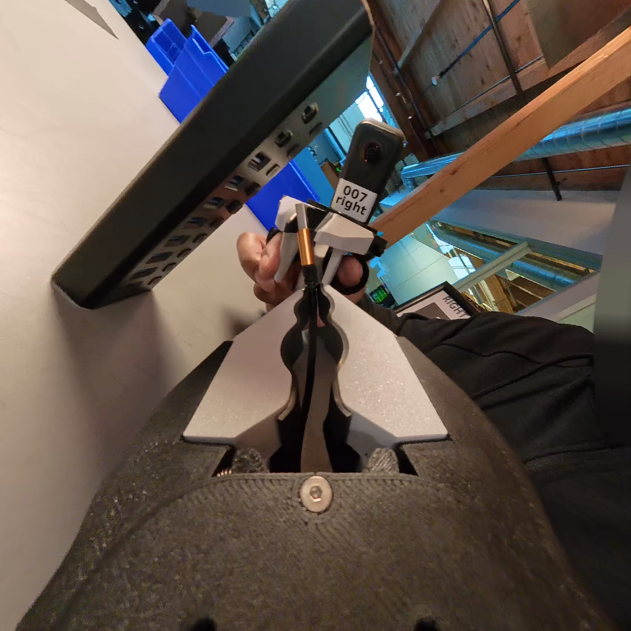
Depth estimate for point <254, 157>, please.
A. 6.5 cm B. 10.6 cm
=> B
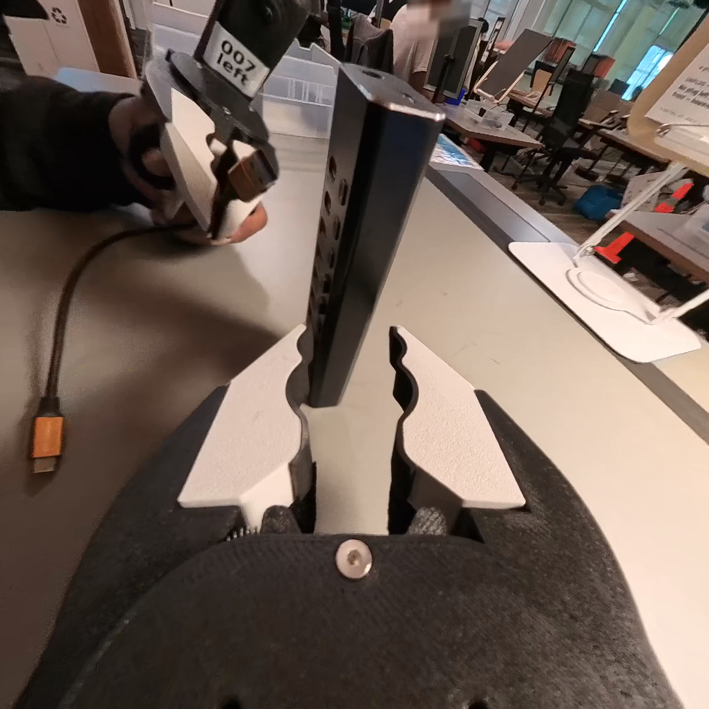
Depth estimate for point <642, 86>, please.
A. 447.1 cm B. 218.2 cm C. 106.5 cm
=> A
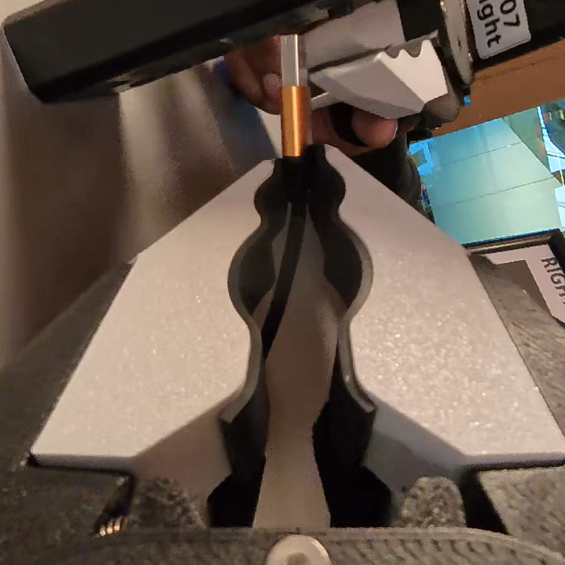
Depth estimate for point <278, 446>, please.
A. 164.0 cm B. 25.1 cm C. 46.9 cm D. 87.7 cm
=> B
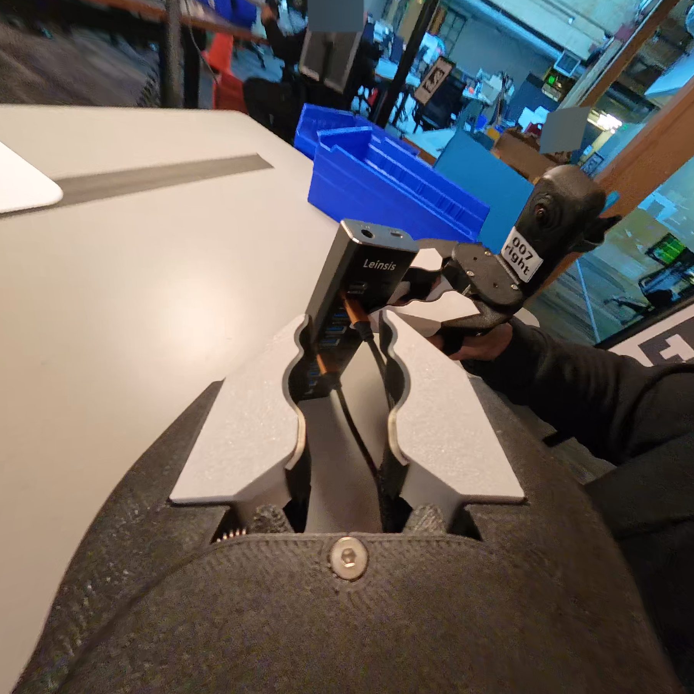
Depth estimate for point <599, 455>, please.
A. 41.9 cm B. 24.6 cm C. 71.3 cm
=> A
